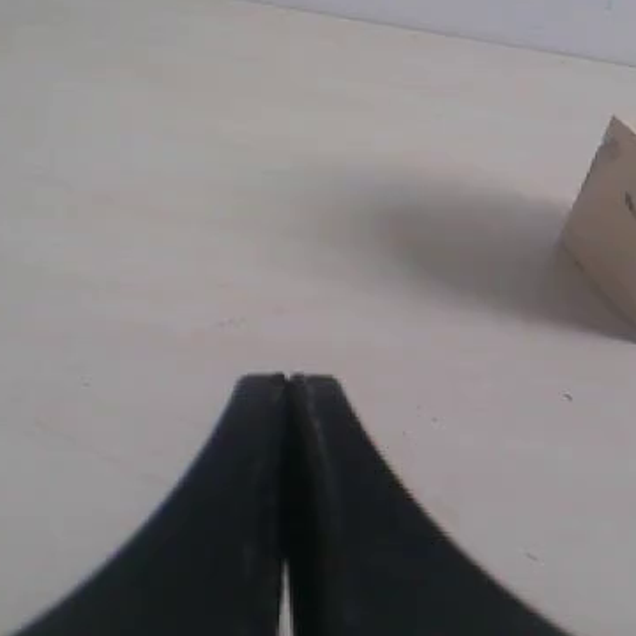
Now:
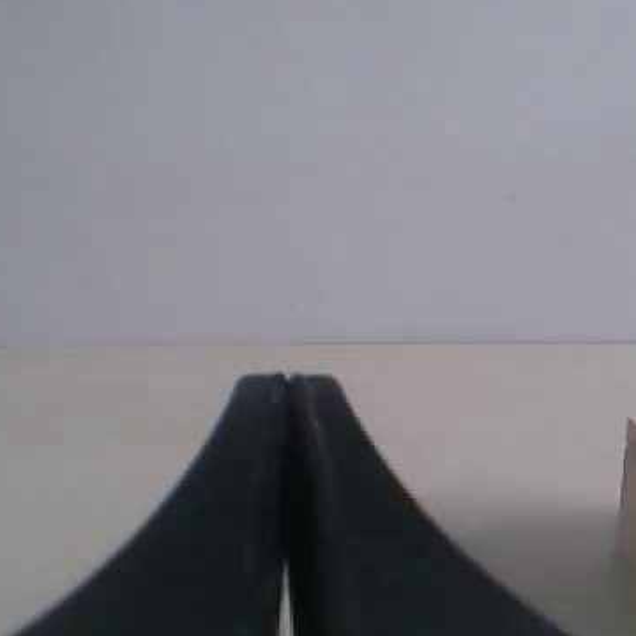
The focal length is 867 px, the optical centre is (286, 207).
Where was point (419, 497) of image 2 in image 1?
[377, 166]
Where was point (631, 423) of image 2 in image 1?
[616, 122]
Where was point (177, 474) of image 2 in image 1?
[134, 105]
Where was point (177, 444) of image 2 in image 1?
[136, 78]
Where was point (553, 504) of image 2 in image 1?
[507, 193]
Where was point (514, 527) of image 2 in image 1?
[466, 206]
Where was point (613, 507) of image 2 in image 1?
[568, 201]
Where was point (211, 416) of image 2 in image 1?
[174, 57]
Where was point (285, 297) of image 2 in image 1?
out of view
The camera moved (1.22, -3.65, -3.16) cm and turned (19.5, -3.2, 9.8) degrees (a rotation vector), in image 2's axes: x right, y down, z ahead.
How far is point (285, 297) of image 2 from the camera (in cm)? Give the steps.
In image 1: out of view, so can't triangulate
Estimated depth ≈ 69.8 cm
